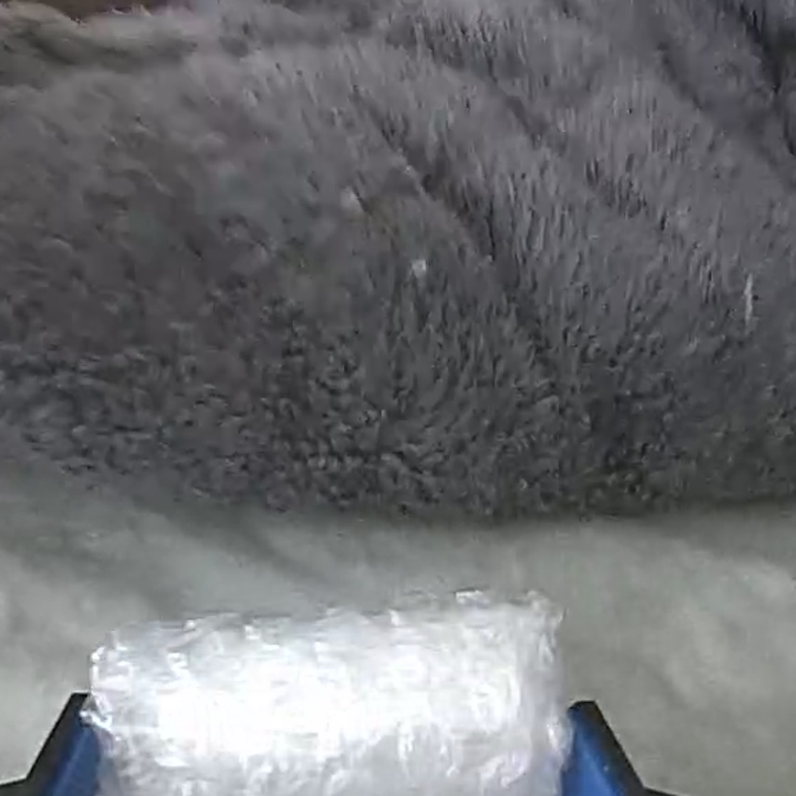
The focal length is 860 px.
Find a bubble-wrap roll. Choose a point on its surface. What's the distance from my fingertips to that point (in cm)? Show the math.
Where the fingertips would meet: pixel (329, 719), depth ≈ 13.1 cm
Bubble-wrap roll: pixel (425, 719), depth ≈ 10.1 cm
Ahead = object depth − fingertip depth = 10.1 − 13.1 = -3.0 cm
Right of the fingertips ≈ 1.2 cm
Down from the fingertips ≈ -0.8 cm
Straight-line distance = √(ahead² + right² + down²) = √((-3.0)² + 1.2² + (-0.8)²) = 3.3 cm
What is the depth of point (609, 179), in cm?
18.8
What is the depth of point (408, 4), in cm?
22.3
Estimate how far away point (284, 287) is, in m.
0.156
